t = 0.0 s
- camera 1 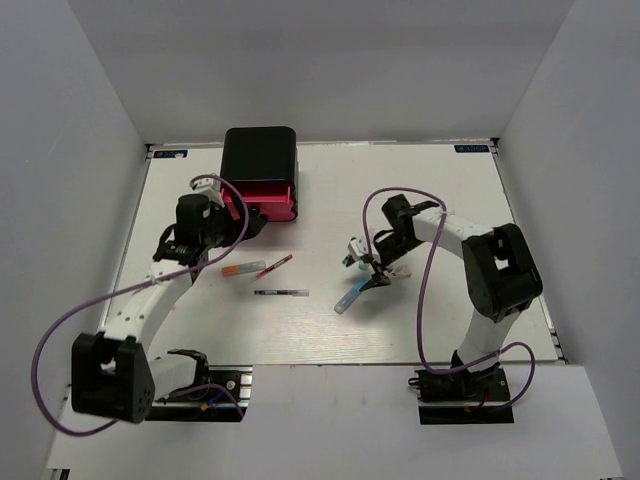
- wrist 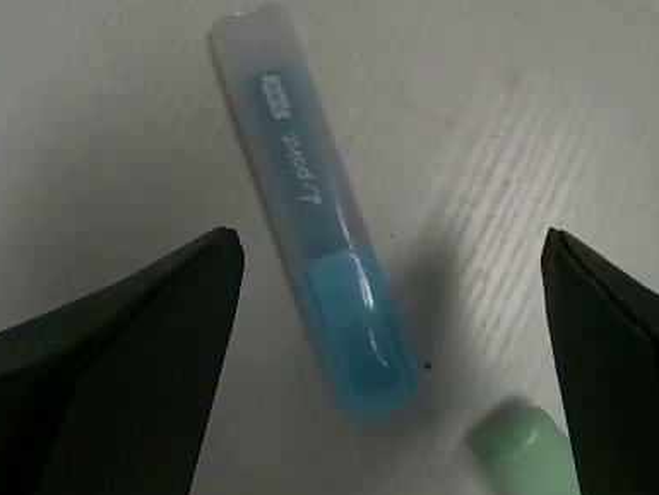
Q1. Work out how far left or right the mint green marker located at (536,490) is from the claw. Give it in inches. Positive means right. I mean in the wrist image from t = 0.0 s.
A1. +1.5

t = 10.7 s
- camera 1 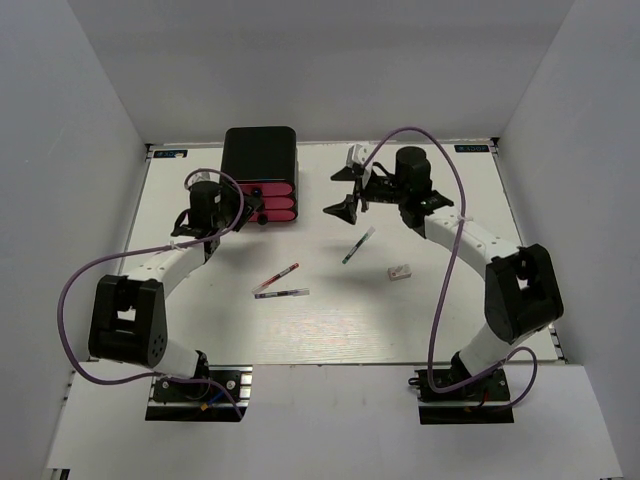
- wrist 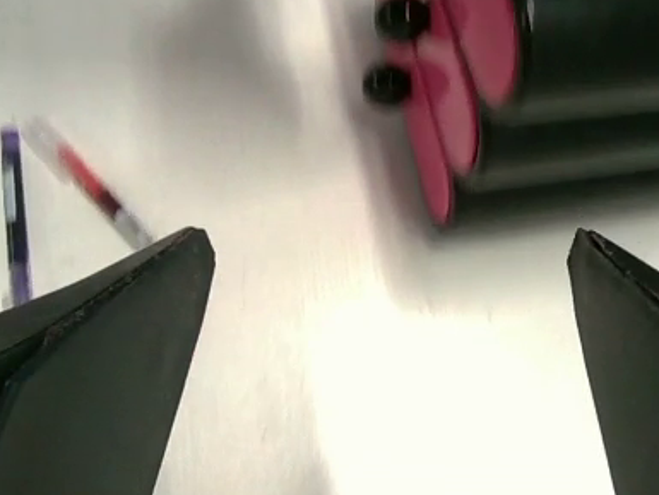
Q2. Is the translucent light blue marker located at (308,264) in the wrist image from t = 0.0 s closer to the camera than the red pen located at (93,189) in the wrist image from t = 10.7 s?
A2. Yes.

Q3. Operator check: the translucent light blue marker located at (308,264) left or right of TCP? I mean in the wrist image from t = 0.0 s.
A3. left

